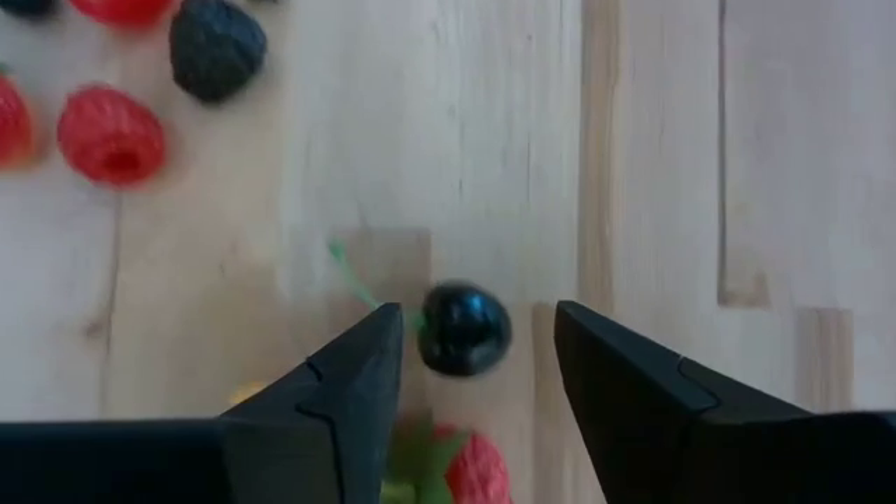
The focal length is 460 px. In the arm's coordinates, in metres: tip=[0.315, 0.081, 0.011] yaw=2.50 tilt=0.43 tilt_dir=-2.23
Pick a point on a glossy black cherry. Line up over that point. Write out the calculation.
Glossy black cherry: pixel (465, 329)
Spot straight below the gripper: (487, 326)
Offset right in the image: about -0.006 m
Offset up in the image: about -0.001 m
Image right, in the arm's axes = (cos(yaw), sin(yaw)) = (cos(2.50), sin(2.50)) = (-0.801, 0.598)
Image up, in the arm's axes = (-sin(yaw), cos(yaw)) = (-0.598, -0.801)
Move = offset right * image right + offset up * image up = -0.006 * (-0.801, 0.598) + (-0.001) * (-0.598, -0.801) = (0.005, -0.003) m
Goal = tip + move = (0.315, 0.081) + (0.005, -0.003) = (0.320, 0.078) m
Length of the move = sqrt(0.005^2 + (-0.003)^2) = 0.006 m
Already lined up (within 0.02 m)? 0.006 < 0.02, so yes
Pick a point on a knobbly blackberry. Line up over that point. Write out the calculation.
Knobbly blackberry: pixel (217, 48)
Spot straight below the gripper: (487, 326)
Offset right in the image: about -0.068 m
Offset up in the image: about 0.070 m
Image right, in the arm's axes = (cos(yaw), sin(yaw)) = (cos(2.50), sin(2.50)) = (-0.801, 0.598)
Image up, in the arm's axes = (-sin(yaw), cos(yaw)) = (-0.598, -0.801)
Move = offset right * image right + offset up * image up = -0.068 * (-0.801, 0.598) + 0.070 * (-0.598, -0.801) = (0.013, -0.097) m
Goal = tip + move = (0.315, 0.081) + (0.013, -0.097) = (0.328, -0.016) m
Length of the move = sqrt(0.013^2 + (-0.097)^2) = 0.098 m
Already lined up (within 0.02 m)? 0.098 >= 0.02, so no
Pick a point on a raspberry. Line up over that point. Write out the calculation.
Raspberry: pixel (111, 136)
Spot straight below the gripper: (487, 326)
Offset right in the image: about -0.093 m
Offset up in the image: about 0.047 m
Image right, in the arm's axes = (cos(yaw), sin(yaw)) = (cos(2.50), sin(2.50)) = (-0.801, 0.598)
Image up, in the arm's axes = (-sin(yaw), cos(yaw)) = (-0.598, -0.801)
Move = offset right * image right + offset up * image up = -0.093 * (-0.801, 0.598) + 0.047 * (-0.598, -0.801) = (0.046, -0.093) m
Goal = tip + move = (0.315, 0.081) + (0.046, -0.093) = (0.361, -0.012) m
Length of the move = sqrt(0.046^2 + (-0.093)^2) = 0.104 m
Already lined up (within 0.02 m)? 0.104 >= 0.02, so no
